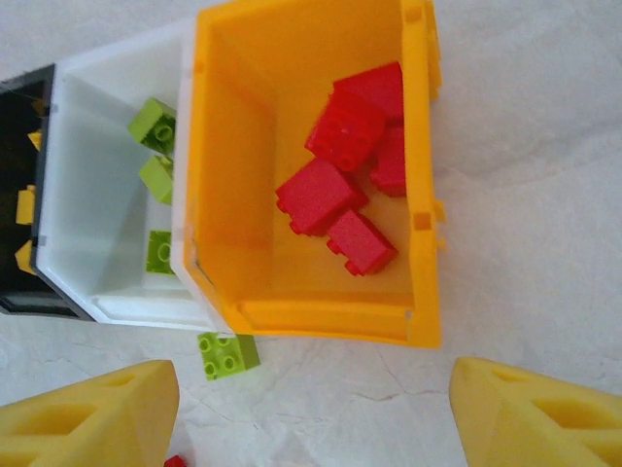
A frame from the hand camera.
<question>how much behind the spot at pixel (118, 408) is the spot at pixel (620, 153)
(Unit: mm) Answer in JSON.</question>
<answer>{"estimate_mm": 124}</answer>
<question>closest to cam between the spot at pixel (542, 74) and the spot at pixel (275, 185)? Answer in JSON.</question>
<answer>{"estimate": "spot at pixel (542, 74)"}</answer>
<question>How far is it from the spot at pixel (425, 424) over to the spot at pixel (542, 74)? (Unit: mm) Answer in JSON.</question>
<answer>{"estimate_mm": 205}</answer>
<question>What depth would a depth sensor at the camera report for the spot at pixel (425, 424)? (Unit: mm) Answer in JSON.</question>
<answer>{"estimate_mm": 213}</answer>
<question>Looking at this photo, what's the depth of the spot at pixel (577, 93)? (Unit: mm) Answer in JSON.</question>
<answer>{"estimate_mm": 201}</answer>
<question>At what distance from the camera does the spot at pixel (192, 78) appear? (Unit: mm) Answer in JSON.</question>
<answer>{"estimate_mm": 207}</answer>
